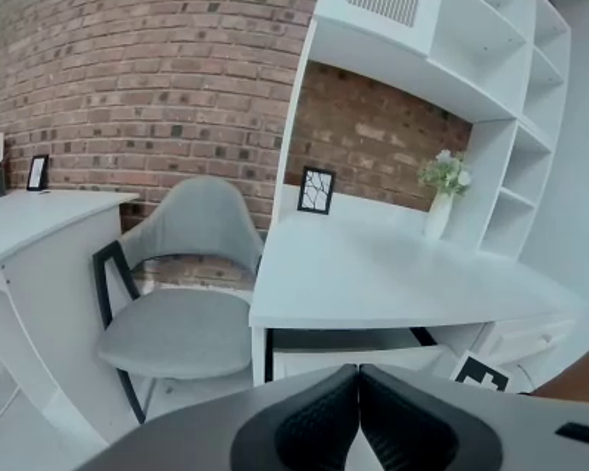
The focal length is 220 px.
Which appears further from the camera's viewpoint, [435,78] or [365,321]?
[435,78]

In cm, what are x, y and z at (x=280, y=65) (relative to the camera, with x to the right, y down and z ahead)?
(-7.6, -59.2, 70.4)

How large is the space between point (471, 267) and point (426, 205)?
0.464 metres

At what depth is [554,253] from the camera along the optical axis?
1.591 feet

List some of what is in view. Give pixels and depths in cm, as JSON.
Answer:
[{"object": "white desk", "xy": [377, 275], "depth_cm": 35.6}, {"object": "grey chair", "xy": [181, 315], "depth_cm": 64.8}]

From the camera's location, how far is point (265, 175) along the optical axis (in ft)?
2.712

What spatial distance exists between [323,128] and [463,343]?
0.788 m

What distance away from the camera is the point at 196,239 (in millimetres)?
819

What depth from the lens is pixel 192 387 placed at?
0.549 meters

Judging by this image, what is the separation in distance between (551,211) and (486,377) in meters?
0.917

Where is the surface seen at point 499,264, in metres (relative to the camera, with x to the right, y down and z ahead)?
(0.705, 0.086, 0.559)

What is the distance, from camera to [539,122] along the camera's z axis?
21.10 inches

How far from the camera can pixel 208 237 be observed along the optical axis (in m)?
0.821

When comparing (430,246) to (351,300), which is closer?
(351,300)

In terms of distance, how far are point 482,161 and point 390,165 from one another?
0.359 metres

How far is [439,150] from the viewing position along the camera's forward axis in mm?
798

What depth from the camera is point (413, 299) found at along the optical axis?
0.955ft
